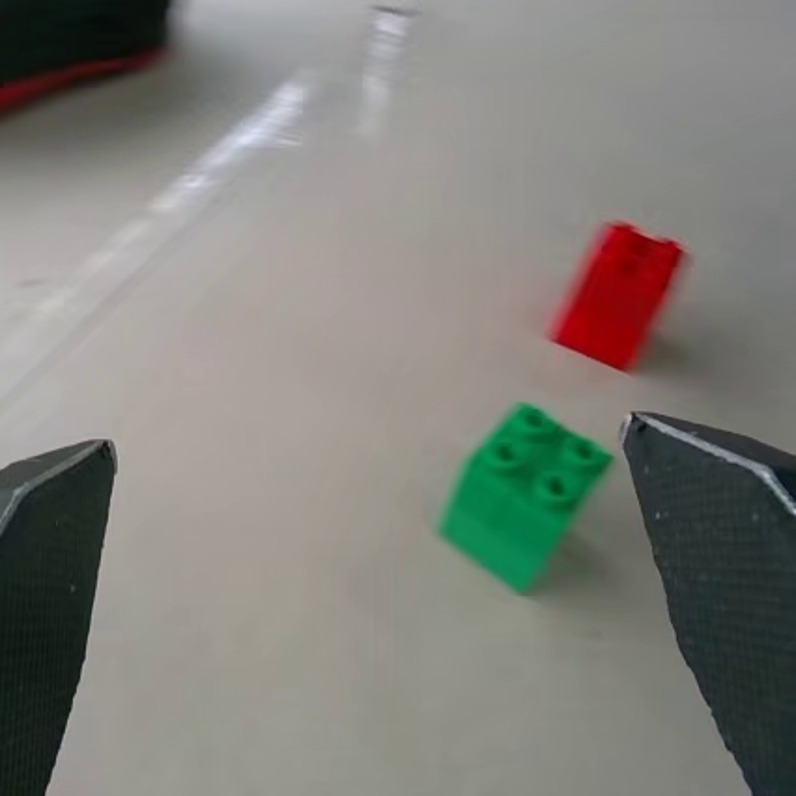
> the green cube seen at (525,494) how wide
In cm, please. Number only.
3
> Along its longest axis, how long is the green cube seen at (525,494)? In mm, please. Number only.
47
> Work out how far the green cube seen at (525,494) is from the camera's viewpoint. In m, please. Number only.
0.19
